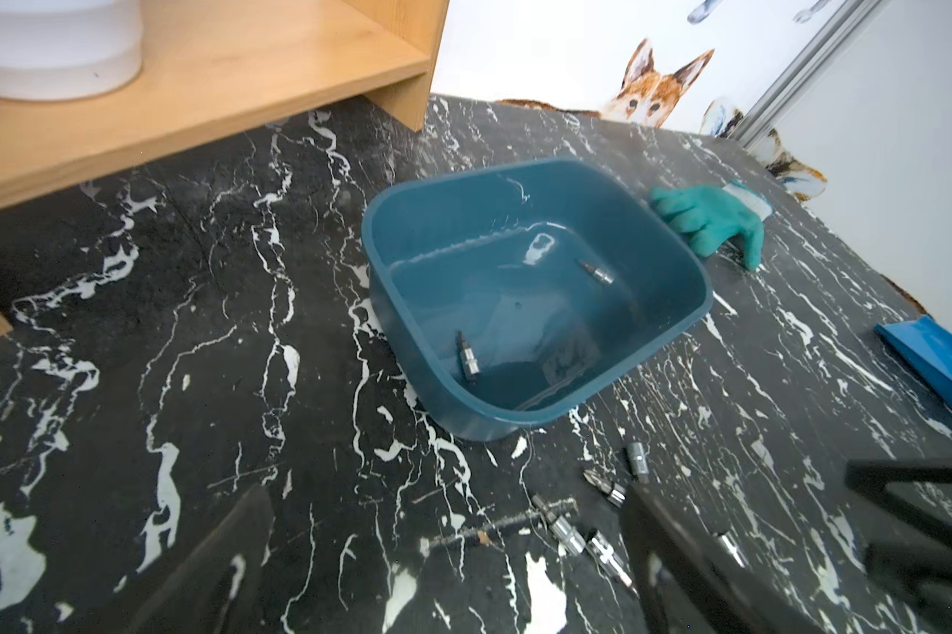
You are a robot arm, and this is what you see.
how far left-right is the white flowerpot relative to the hand
7.3 inches left

End effector frame, image vertical: up or down toward the white flowerpot?
Up

how far ahead of the gripper tips is the white flowerpot along its axis
5.3 inches

